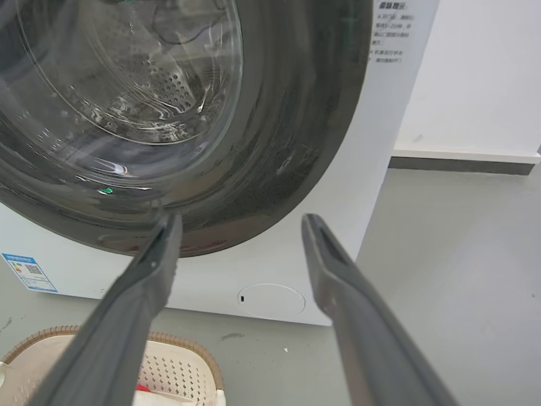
[request] Which of the basket located at (175,369) and point (452,275) is at the front, depth-wise?
[reply] basket located at (175,369)
[request] Give the depth of point (483,45) relative to the camera. Answer in m. Leave out the unit.
[reply] 0.80
[request] For this image, determine the depth of point (102,163). Answer in m. Leave out the unit.
[reply] 0.38
[request] For point (228,178) and point (273,330), whose distance to the camera is larger?
[reply] point (273,330)
[request] what is distance of point (103,225) to the camera
Answer in m. Leave out the unit.
[reply] 0.38
[request] How far is point (452,275) located from the basket located at (175,369) in m? Leave out the unit.
[reply] 0.60
[request] Estimate how far from the lens point (455,37) is. Answer in m. Leave out the unit.
[reply] 0.79
